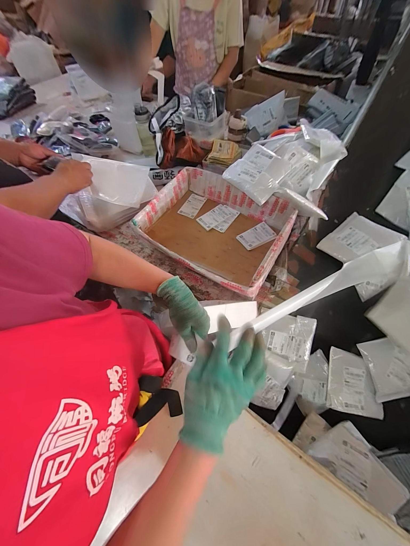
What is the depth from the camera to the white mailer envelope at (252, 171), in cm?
68.7
